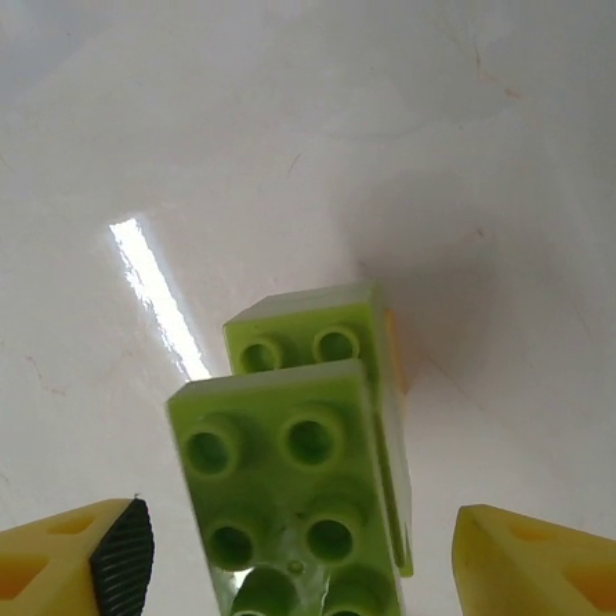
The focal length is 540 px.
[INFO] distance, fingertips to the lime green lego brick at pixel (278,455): 15 millimetres
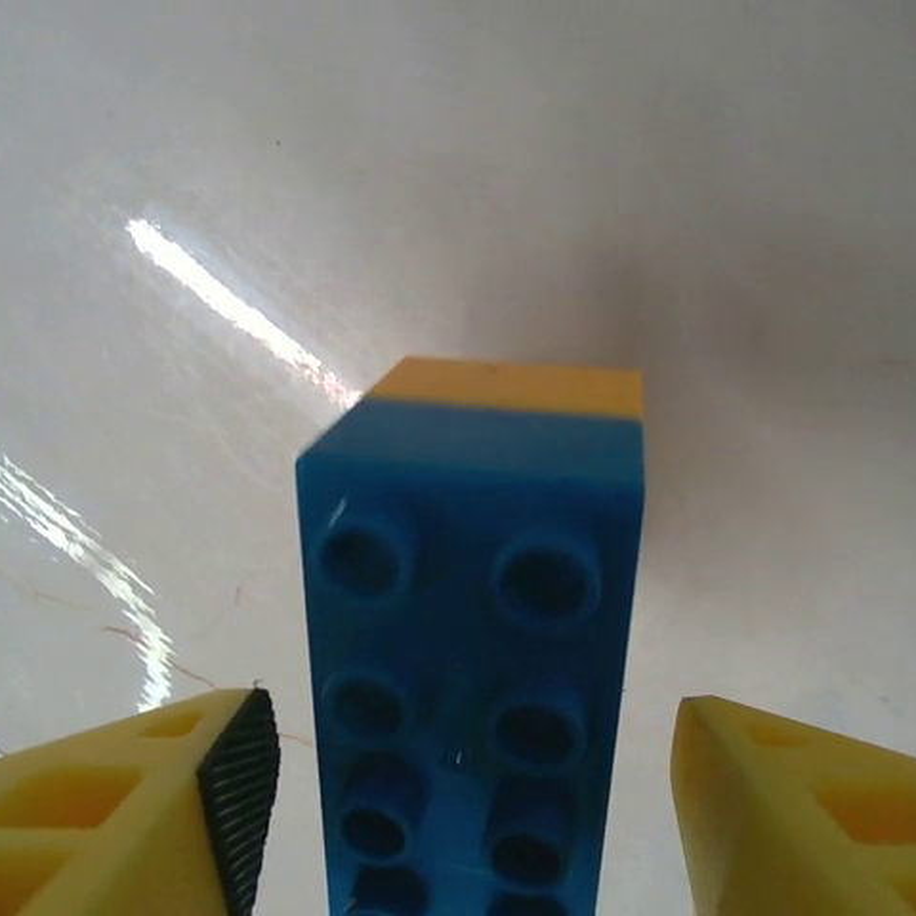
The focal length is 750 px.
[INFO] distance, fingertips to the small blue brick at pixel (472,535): 40 millimetres
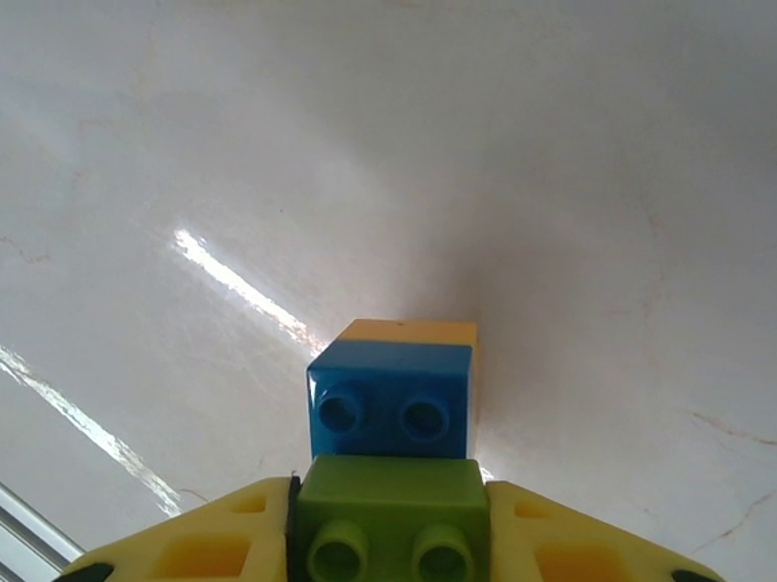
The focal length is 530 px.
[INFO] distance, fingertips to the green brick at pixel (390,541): 13 millimetres
